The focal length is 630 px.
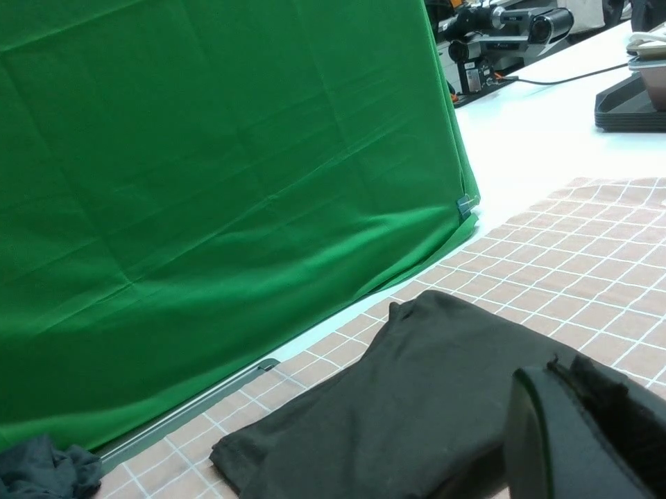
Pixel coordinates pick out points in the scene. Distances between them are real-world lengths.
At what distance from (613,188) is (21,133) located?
796mm

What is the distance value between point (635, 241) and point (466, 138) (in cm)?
69.6

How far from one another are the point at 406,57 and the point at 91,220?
0.457 m

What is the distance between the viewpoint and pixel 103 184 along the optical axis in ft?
2.103

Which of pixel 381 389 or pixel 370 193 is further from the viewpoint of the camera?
pixel 370 193

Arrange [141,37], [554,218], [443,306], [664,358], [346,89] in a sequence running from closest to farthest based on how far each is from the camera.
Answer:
[664,358] → [141,37] → [443,306] → [346,89] → [554,218]

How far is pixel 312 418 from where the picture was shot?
0.594 metres

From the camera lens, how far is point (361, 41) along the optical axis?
79.4cm

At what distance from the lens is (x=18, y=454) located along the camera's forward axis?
573mm

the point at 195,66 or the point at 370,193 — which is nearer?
the point at 195,66

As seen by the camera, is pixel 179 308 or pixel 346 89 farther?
pixel 346 89

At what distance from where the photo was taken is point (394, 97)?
0.840 meters

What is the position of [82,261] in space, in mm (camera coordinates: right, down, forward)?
(-256, 12, 641)

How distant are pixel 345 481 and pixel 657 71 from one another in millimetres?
953

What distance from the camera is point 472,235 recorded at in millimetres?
942

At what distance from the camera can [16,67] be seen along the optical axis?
22.85 inches

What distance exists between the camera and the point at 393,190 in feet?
2.838

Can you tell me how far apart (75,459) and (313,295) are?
1.086 ft

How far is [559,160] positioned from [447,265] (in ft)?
1.348

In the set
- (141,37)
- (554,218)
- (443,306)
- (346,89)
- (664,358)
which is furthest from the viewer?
(554,218)

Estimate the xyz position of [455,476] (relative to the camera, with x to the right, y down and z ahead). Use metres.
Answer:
(0.092, 0.171, 0.472)

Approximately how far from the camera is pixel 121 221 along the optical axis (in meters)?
0.656

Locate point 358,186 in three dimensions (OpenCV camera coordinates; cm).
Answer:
(3.3, -8.3, 82.8)
